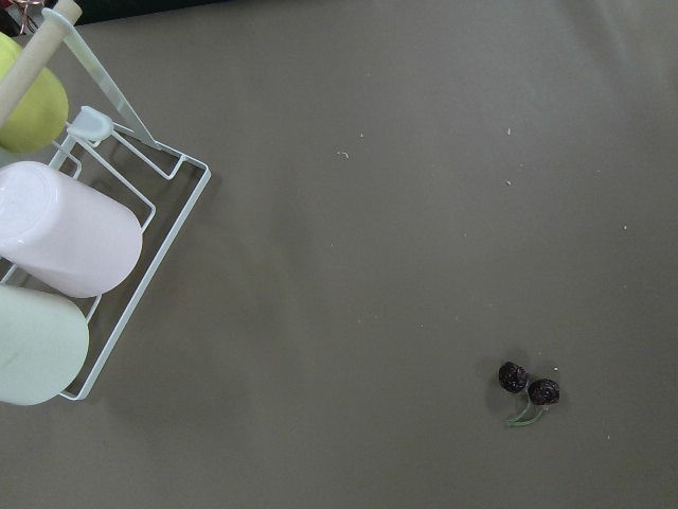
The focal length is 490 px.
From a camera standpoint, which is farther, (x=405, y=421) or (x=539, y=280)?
(x=539, y=280)

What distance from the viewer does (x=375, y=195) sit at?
0.47 metres

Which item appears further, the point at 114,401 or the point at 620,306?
the point at 620,306

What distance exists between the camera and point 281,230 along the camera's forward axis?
0.45 m

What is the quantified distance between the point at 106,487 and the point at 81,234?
0.22m

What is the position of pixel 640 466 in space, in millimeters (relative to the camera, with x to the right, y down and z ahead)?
(256, 178, 417)

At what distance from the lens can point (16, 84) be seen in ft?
0.95

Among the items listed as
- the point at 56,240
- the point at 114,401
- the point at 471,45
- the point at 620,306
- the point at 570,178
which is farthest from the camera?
the point at 471,45

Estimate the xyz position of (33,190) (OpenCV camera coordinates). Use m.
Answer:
(-0.179, -0.039, 0.288)

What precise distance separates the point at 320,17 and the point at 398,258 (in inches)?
10.54

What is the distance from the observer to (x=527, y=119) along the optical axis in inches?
19.44

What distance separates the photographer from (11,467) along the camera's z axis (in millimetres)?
397

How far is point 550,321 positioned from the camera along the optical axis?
444 mm

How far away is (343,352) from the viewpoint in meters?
0.43

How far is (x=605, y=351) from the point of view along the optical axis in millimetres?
440

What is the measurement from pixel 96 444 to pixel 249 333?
5.95 inches

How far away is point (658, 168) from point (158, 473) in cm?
54.0

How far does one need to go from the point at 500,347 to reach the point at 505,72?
0.918ft

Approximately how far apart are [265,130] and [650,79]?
40.4cm

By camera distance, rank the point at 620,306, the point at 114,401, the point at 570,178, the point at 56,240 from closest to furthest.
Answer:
the point at 56,240 < the point at 114,401 < the point at 620,306 < the point at 570,178

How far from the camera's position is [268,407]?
0.42 m

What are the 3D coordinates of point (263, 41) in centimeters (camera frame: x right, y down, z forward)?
(-7.8, -22.0, 50.3)

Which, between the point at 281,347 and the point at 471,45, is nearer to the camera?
the point at 281,347
